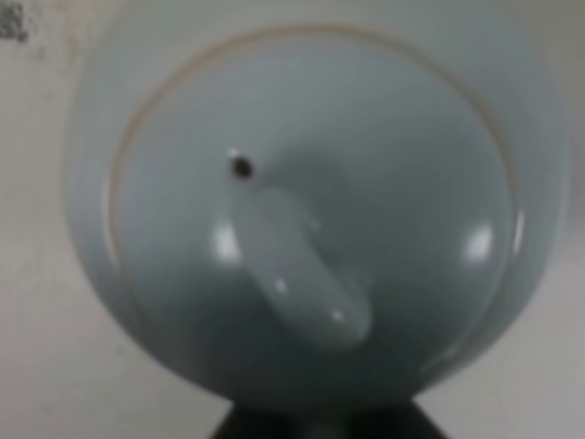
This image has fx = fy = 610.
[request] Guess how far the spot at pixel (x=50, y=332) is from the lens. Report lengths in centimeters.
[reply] Around 16.2 cm
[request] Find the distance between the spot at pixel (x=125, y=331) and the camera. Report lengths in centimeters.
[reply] Around 15.4 cm
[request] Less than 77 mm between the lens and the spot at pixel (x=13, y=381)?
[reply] Nope
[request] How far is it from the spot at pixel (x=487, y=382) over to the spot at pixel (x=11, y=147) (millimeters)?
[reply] Around 132 mm
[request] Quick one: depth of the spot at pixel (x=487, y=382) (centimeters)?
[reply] Around 16.2 cm
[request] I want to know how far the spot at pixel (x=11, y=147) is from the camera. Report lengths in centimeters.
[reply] Around 14.5 cm
